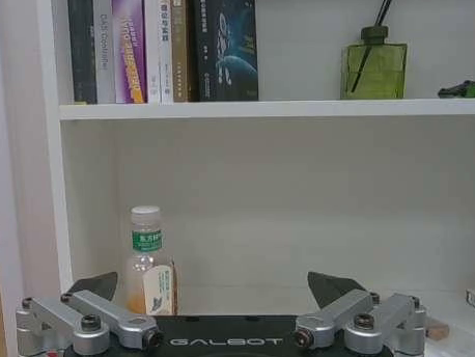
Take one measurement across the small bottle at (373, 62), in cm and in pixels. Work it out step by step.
Actual size ~ 9.6 cm
Edges: (344, 61), (406, 64)
Size in the image = sqrt((406 - 344)**2 + (64 - 61)**2) = 62 px
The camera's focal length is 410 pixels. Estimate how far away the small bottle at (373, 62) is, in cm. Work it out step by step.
Distance from the camera = focal length * actual size / size in the image = 410 * 9.6 / 62 = 63.5 cm
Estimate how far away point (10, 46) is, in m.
0.74
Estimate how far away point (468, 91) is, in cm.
57.5
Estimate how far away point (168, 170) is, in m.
0.76
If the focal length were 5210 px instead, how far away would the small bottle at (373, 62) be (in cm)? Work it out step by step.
Distance from the camera = focal length * actual size / size in the image = 5210 * 9.6 / 62 = 806.7 cm
